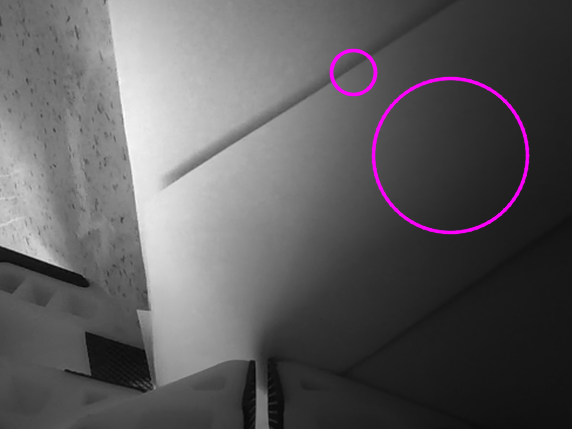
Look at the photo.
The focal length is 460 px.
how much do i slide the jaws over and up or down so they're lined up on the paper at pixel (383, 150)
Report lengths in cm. Right by 1.7 centimeters / up by 5.1 centimeters
